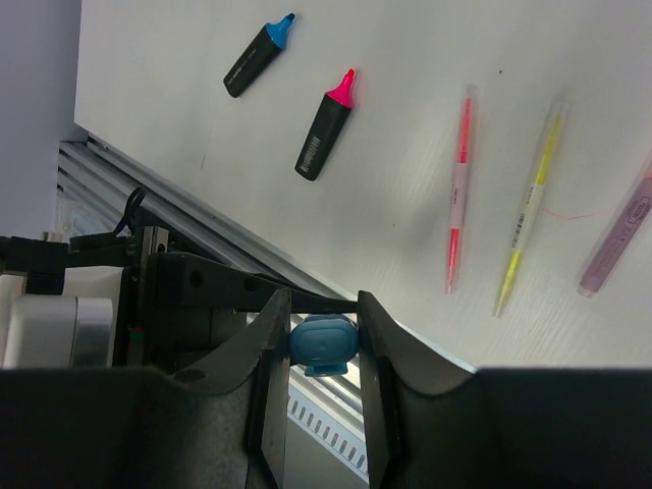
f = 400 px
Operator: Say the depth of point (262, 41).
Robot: About 14.0in.
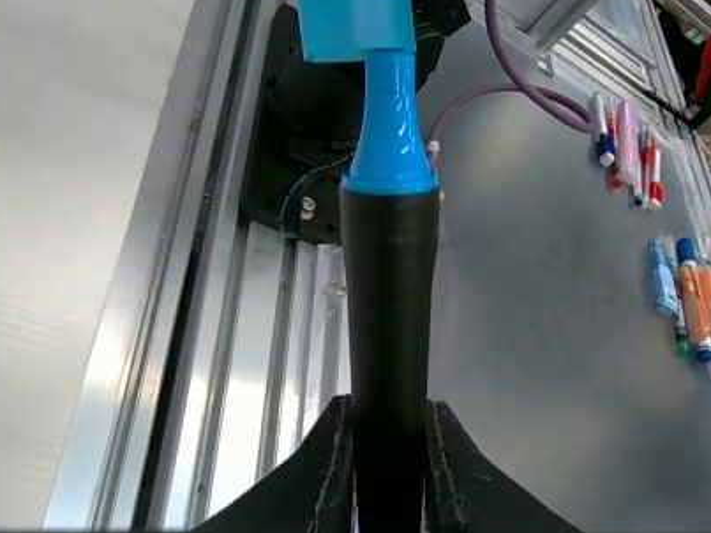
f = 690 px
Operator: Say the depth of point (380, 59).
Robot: About 4.0in.
